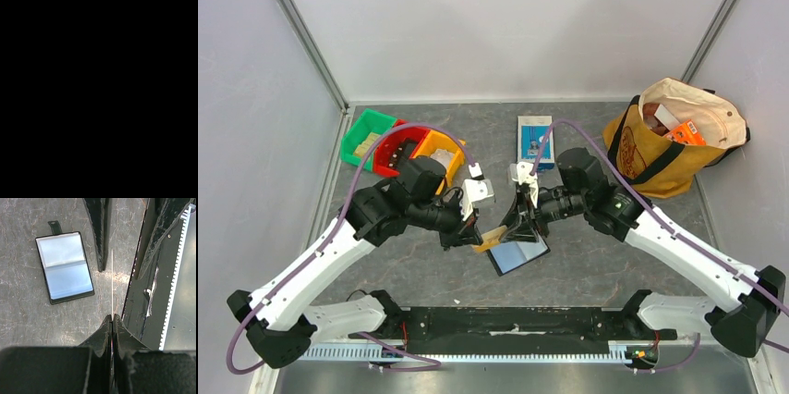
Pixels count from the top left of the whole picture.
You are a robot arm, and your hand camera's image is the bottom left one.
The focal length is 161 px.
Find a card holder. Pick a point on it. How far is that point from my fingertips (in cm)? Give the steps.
Where the fingertips would meet: pixel (112, 317), depth ≈ 14.9 cm
Card holder: pixel (65, 267), depth ≈ 36.9 cm
Ahead = object depth − fingertip depth = 36.9 − 14.9 = 22.0 cm
Right of the fingertips ≈ -11.2 cm
Down from the fingertips ≈ -8.6 cm
Distance = √(ahead² + right² + down²) = √(22.0² + (-11.2)² + (-8.6)²) = 26.1 cm
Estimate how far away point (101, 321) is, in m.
0.393
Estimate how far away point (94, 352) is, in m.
0.040
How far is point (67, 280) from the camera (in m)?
0.369
